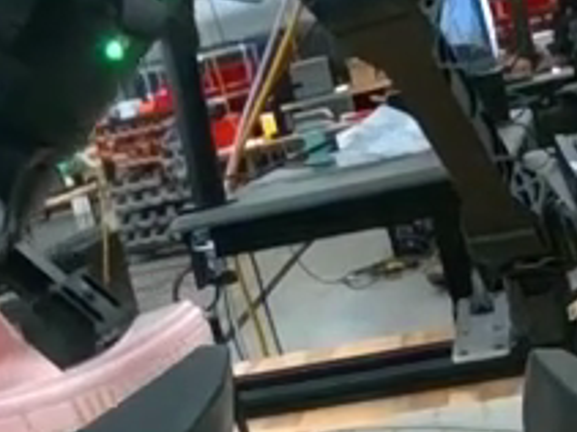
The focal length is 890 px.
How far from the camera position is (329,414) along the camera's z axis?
82.2 cm

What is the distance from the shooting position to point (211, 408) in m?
0.088

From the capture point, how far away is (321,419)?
0.810 m

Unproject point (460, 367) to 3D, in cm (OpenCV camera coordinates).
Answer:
(15.8, 13.9, 80.8)

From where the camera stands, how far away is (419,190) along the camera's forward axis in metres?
1.169

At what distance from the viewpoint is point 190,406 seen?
0.283 feet

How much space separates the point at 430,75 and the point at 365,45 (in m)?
0.055

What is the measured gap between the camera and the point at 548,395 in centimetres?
9.7

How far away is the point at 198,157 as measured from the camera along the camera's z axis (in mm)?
1286

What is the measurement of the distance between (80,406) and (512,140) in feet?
1.478

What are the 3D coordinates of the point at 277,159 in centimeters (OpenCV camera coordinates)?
(-1.9, -9.9, 158.3)

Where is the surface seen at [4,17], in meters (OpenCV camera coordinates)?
(-0.106, -0.074, 0.332)

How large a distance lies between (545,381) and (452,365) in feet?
2.404

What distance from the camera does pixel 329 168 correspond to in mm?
1437

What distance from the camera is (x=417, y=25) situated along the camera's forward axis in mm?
607
